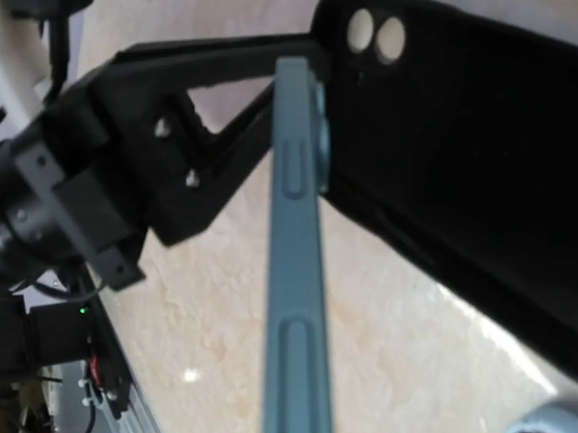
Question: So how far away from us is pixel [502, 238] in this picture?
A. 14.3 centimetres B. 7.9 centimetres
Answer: A. 14.3 centimetres

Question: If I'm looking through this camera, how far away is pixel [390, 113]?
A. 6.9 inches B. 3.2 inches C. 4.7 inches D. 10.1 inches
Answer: A. 6.9 inches

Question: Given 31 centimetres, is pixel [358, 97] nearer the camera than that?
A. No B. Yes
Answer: B. Yes

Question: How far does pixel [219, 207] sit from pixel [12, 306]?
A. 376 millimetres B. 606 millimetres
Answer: A. 376 millimetres

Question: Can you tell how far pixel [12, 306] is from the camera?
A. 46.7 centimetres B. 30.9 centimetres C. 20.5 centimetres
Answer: A. 46.7 centimetres

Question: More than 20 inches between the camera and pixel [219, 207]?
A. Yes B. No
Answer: B. No

